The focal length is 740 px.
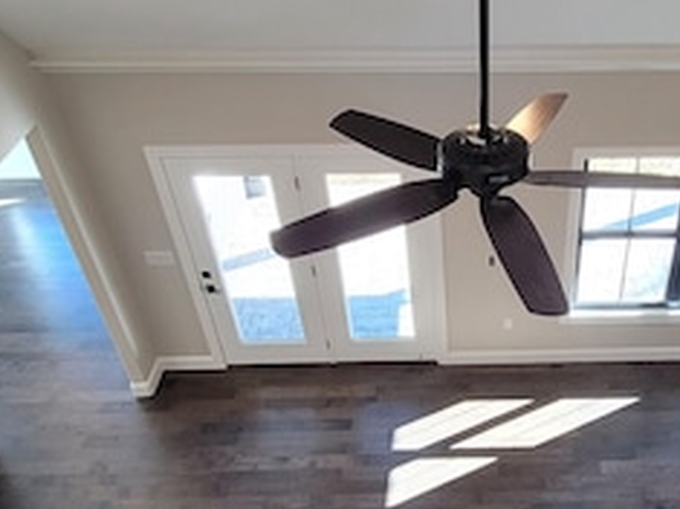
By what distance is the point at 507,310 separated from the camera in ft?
17.3

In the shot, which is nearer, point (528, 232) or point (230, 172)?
point (528, 232)

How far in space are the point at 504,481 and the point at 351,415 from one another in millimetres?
1263

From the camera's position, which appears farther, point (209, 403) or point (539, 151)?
point (209, 403)

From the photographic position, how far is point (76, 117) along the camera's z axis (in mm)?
4974

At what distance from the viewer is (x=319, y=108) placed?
464cm

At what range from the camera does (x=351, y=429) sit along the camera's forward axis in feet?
16.7

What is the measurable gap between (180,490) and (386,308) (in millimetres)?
1869

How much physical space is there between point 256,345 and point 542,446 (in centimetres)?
230

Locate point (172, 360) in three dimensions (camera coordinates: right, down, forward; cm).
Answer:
(-117, 82, 590)

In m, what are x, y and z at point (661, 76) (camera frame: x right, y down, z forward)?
(1.89, -1.05, 4.20)

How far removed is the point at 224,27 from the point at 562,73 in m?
1.83

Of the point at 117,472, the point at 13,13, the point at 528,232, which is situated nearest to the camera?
the point at 528,232

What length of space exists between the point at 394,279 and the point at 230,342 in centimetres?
133

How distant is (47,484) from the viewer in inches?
197

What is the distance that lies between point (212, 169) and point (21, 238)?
11.8 feet

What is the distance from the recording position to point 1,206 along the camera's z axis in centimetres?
859

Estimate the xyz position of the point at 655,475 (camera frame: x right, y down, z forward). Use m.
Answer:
(2.00, 1.40, 4.28)

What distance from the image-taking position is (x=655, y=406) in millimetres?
4862

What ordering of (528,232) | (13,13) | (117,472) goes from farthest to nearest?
1. (117,472)
2. (13,13)
3. (528,232)

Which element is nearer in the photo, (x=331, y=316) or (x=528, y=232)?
(x=528, y=232)

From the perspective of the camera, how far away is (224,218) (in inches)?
209

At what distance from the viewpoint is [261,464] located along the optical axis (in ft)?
16.2
